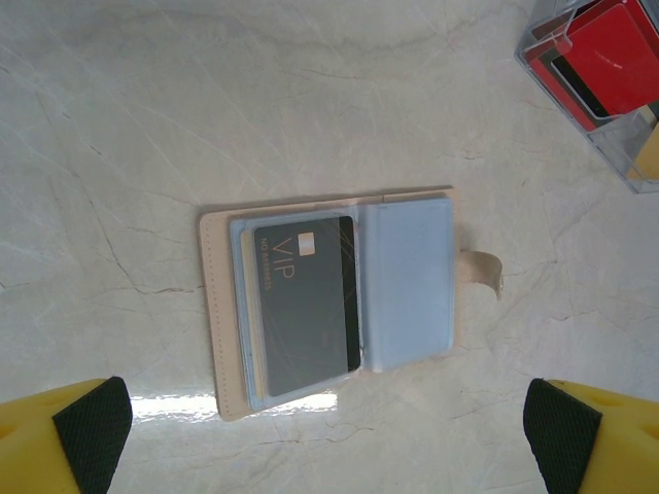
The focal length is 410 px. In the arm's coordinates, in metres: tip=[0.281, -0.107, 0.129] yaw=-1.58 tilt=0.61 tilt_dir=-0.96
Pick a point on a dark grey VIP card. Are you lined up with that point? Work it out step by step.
Dark grey VIP card: at (305, 259)
Spot straight below the gripper: (206, 300)
Offset right in the image ≈ 0.046 m
Offset up in the image ≈ 0.016 m
Image right, in the arm's axes = (cos(yaw), sin(yaw)) = (cos(-1.58), sin(-1.58)) = (-0.009, -1.000)
Image up, in the arm's axes = (-sin(yaw), cos(yaw)) = (1.000, -0.009)
Move = offset right × image right + offset up × image up = 0.046 × (-0.009, -1.000) + 0.016 × (1.000, -0.009) = (0.016, -0.046) m
Goal = tip + move = (0.281, -0.107) + (0.016, -0.046) = (0.297, -0.153) m
Distance to move = √(0.016² + (-0.046)²) = 0.049 m
Lined up (within 0.02 m)? 0.049 ≥ 0.02, so no
